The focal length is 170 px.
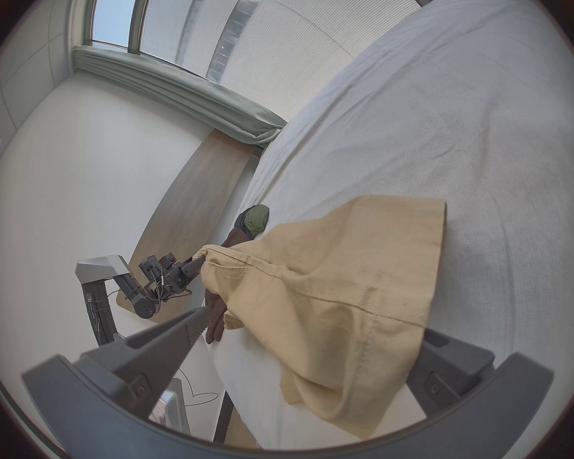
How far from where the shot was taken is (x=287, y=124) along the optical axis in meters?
1.070

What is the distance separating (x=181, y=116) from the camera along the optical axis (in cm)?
109.5

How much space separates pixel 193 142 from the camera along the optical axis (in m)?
1.120

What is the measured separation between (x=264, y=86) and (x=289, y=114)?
0.934 ft

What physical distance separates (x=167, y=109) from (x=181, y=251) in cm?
124.6

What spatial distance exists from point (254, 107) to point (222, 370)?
1474 millimetres

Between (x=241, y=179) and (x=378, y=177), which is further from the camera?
(x=241, y=179)

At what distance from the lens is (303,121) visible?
747 mm

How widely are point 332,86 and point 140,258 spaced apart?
53.57 inches

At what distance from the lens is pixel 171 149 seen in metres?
1.017

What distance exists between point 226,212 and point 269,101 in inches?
35.77

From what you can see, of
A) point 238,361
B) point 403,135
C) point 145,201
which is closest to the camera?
point 403,135

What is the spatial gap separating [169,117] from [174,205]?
851 millimetres

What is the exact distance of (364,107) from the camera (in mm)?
309

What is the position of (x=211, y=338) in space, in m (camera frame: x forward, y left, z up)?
(0.467, 0.252, -0.366)

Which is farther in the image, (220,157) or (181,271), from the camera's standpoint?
(220,157)

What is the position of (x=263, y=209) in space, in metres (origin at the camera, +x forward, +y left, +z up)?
(0.557, 0.081, 0.067)

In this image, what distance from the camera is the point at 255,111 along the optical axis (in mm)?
1065

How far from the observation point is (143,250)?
0.761 m

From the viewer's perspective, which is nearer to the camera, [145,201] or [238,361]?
[238,361]

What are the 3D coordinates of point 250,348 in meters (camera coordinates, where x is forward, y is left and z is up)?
(0.302, 0.077, -0.252)

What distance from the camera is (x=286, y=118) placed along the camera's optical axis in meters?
1.171

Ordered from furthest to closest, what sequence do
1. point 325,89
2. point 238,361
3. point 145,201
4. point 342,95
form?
point 145,201
point 325,89
point 342,95
point 238,361
